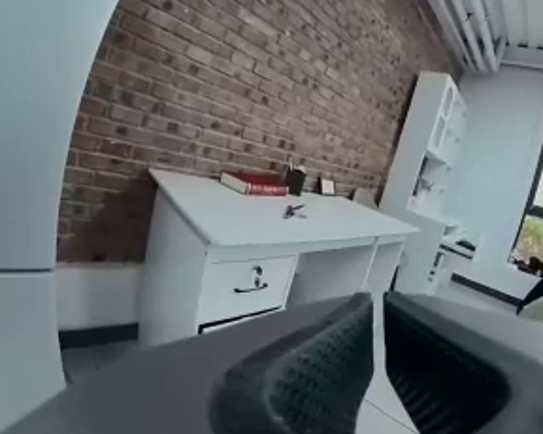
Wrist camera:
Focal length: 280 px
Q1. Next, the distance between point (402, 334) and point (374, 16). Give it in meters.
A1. 1.90 m

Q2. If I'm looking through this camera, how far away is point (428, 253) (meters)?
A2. 1.84 m

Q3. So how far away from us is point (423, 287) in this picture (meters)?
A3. 1.88 m

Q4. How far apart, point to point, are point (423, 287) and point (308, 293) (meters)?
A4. 0.93 m

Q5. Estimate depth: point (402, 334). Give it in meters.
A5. 0.09 m

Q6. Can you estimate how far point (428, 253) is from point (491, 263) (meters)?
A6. 1.35 m

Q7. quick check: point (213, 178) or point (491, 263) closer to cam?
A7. point (213, 178)

